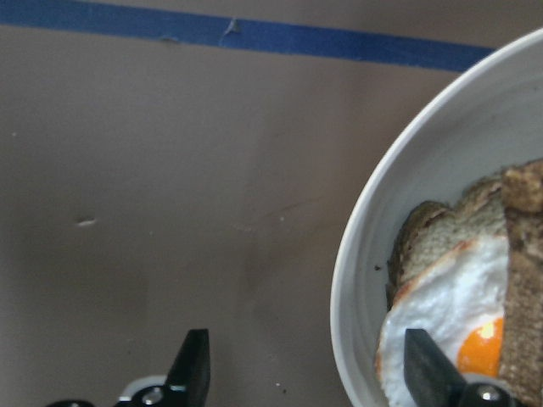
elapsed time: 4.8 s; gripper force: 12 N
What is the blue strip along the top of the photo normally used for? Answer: Sticking to or marking surfaces
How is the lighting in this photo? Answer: Rather dim
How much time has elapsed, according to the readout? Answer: 4.8 s
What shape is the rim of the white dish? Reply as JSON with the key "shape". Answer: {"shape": "round"}
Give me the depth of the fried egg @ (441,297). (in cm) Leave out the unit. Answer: 14.6
